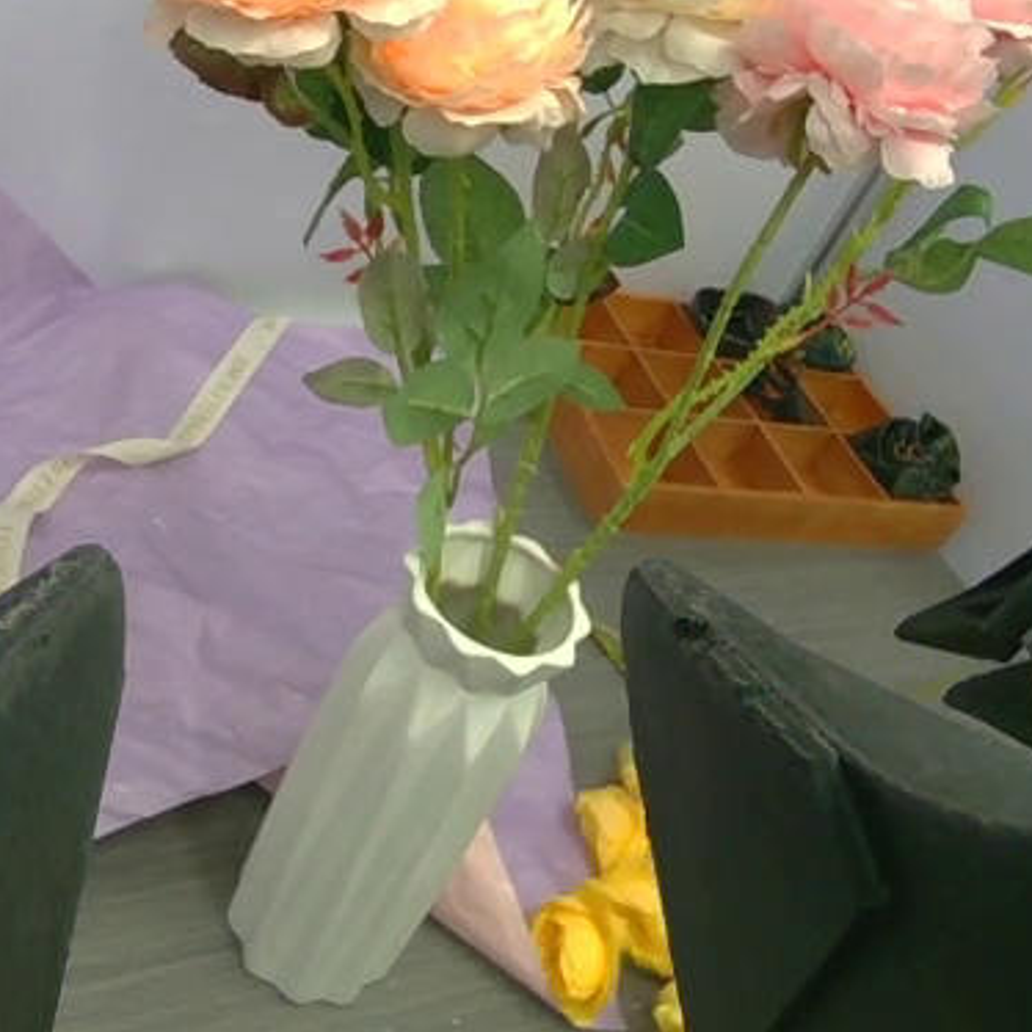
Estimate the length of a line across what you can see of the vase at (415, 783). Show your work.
True span ≈ 7.4 cm
Opposite edges: (311, 723), (481, 821)
Span in the image = √((481 − 311)² + (821 − 723)²) = 196 px
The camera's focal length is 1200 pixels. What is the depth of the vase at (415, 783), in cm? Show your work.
Depth = focal length × true span ÷ span in the image = 1200 × 7.4 ÷ 196 = 45.3 cm
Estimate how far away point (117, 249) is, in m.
0.87
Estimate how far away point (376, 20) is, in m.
0.27
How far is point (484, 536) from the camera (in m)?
0.44
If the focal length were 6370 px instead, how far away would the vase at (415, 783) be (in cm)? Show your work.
Depth = focal length × true span ÷ span in the image = 6370 × 7.4 ÷ 196 = 240.5 cm
